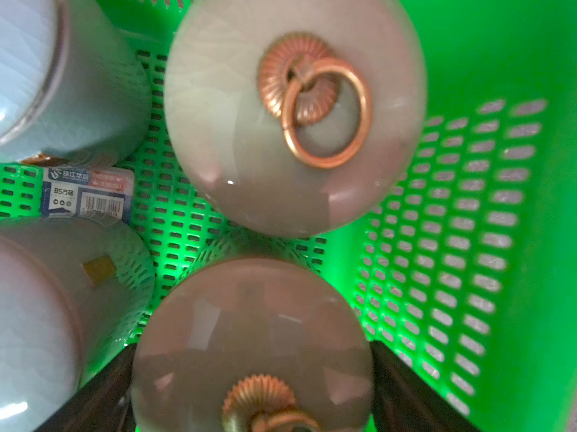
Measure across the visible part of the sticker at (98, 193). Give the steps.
Physical size ~ 5.5 cm
Endpoints: (43, 189), (132, 196)
Size in pixels = sqrt((132 - 43)**2 + (196 - 189)**2) = 89 px
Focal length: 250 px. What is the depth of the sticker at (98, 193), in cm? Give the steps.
Depth = focal length * physical size / size in pixels = 250 * 5.5 / 89 = 15.4 cm
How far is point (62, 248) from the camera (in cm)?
9.5
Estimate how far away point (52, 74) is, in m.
0.073
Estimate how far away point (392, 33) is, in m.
0.070
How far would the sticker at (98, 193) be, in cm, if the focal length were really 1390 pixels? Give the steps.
Depth = focal length * physical size / size in pixels = 1390 * 5.5 / 89 = 85.9 cm
